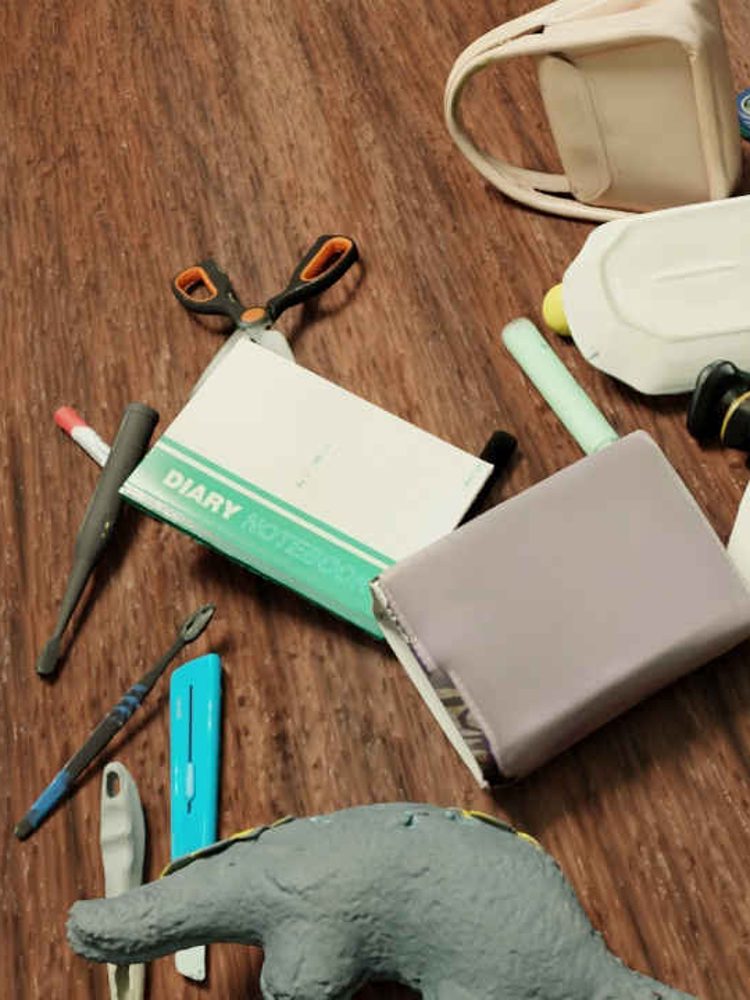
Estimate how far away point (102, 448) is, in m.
0.96
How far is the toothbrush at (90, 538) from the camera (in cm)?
90.7
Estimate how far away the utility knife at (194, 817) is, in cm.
78.2
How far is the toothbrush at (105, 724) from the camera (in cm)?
81.9
